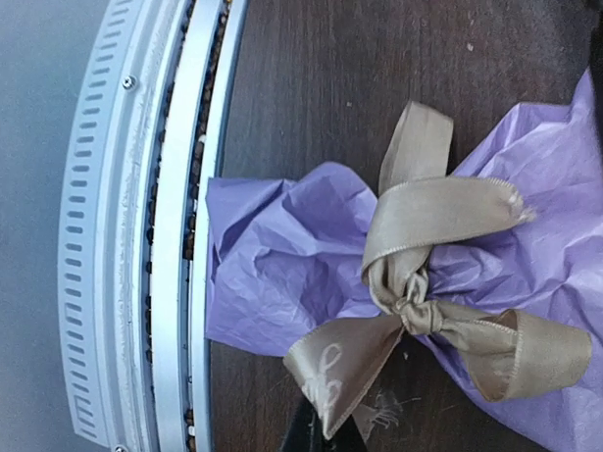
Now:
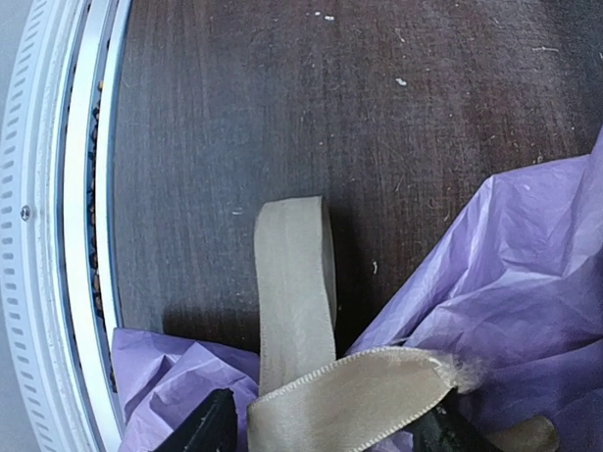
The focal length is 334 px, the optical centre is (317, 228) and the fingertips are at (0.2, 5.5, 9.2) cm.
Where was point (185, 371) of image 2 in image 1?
[321, 176]
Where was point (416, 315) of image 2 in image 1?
[481, 163]
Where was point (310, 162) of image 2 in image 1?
[407, 82]
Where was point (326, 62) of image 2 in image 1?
[422, 22]
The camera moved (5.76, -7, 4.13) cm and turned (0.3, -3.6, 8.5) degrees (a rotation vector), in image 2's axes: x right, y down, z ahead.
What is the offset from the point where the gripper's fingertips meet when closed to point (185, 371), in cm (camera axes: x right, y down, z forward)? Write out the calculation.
Same point in image 1: (321, 176)
Lens distortion: too large to triangulate
Depth ≈ 10.5 cm
Right of the camera ≈ -4.7 cm
Down from the camera ≈ 5.1 cm
Offset = (right, down, depth) - fingertips = (-4.7, 5.1, 10.5) - (0.2, 5.5, 9.2) = (-4.9, -0.4, 1.3) cm
Is that point where the fingertips would close? maybe
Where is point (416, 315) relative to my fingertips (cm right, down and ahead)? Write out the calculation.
Same point in image 1: (481, 163)
Lens distortion: too large to triangulate
Depth ≈ 9.8 cm
Right of the camera ≈ 3.1 cm
Down from the camera ≈ 2.7 cm
Offset = (right, down, depth) - fingertips = (3.1, 2.7, 9.8) - (0.2, 5.5, 9.2) = (2.9, -2.8, 0.6) cm
Is that point where the fingertips would close? no
